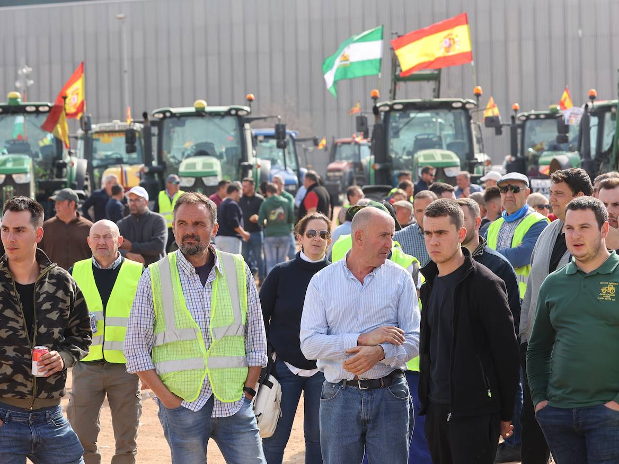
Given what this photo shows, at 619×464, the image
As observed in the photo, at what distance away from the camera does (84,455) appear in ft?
37.8

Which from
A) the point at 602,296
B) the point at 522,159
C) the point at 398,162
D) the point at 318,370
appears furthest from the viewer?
the point at 522,159

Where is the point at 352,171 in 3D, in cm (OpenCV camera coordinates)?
(163, -232, 7045)

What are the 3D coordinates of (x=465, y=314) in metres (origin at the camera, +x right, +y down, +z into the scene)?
(0.73, 0.39, 8.64)

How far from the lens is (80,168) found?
39.5 m

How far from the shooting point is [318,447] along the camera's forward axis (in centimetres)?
1094

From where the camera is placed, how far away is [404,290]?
8822 millimetres

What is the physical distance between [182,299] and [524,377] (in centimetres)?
295

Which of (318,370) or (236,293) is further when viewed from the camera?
(318,370)

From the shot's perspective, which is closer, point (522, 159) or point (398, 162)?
point (398, 162)

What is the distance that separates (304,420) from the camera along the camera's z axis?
10.8 metres

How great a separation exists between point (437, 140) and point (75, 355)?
25.3m

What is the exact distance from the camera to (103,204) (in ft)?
84.5

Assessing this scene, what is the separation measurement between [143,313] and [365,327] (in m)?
1.06

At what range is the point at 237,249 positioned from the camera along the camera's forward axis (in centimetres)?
2668

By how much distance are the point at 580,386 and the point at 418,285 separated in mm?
3318

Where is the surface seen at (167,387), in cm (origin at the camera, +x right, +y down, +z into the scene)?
(-65, 72, 851)

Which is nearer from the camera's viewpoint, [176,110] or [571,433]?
[571,433]

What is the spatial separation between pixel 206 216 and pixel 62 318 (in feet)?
2.84

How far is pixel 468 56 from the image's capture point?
3584 centimetres

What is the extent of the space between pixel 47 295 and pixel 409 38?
1086 inches

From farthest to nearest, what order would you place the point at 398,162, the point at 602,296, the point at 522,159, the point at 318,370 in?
the point at 522,159
the point at 398,162
the point at 318,370
the point at 602,296

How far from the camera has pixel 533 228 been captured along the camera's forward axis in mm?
13134
